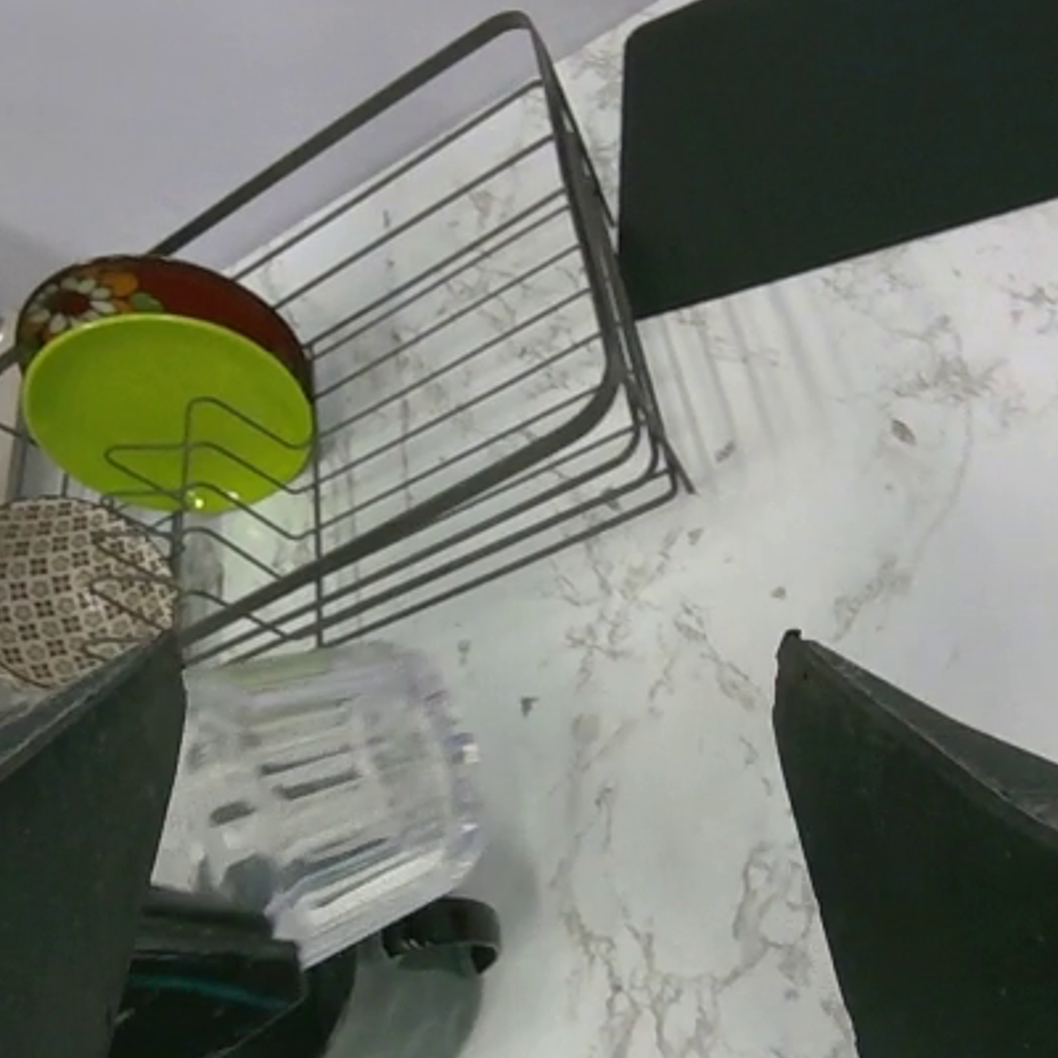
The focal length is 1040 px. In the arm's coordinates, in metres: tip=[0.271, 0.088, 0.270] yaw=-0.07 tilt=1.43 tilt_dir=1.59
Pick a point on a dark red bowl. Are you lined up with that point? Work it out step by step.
Dark red bowl: pixel (152, 297)
Where the gripper would land if lowered straight down: (915, 926)
Offset right in the image ≈ -0.270 m
Offset up in the image ≈ 0.301 m
Image right, in the arm's axes = (cos(yaw), sin(yaw)) = (cos(-0.07), sin(-0.07)) = (0.998, -0.070)
Image up, in the arm's axes = (-sin(yaw), cos(yaw)) = (0.070, 0.998)
Move = offset right × image right + offset up × image up = -0.270 × (0.998, -0.070) + 0.301 × (0.070, 0.998) = (-0.248, 0.319) m
Goal = tip + move = (0.271, 0.088) + (-0.248, 0.319) = (0.023, 0.407) m
Length of the move = √((-0.248)² + 0.319²) = 0.404 m
Lined up (within 0.02 m)? 0.404 ≥ 0.02, so no
